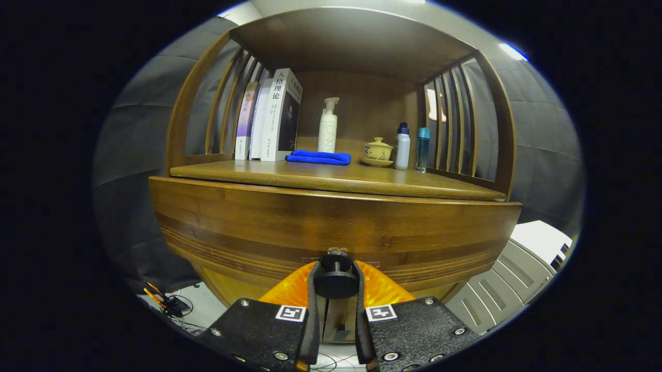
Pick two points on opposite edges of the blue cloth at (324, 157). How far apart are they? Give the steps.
Real size ≈ 13.9 cm
Opposite edges: (287, 155), (350, 159)
Apparent size = √((350 − 287)² + (159 − 155)²) = 63 px
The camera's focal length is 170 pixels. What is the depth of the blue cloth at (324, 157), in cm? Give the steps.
Distance = focal length × real size / apparent size = 170 × 13.9 / 63 = 37.5 cm
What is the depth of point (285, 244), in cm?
15.2
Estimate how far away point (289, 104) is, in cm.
35.0
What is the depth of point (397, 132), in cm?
38.7
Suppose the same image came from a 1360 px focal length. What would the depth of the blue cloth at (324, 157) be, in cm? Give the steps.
Distance = focal length × real size / apparent size = 1360 × 13.9 / 63 = 300.1 cm
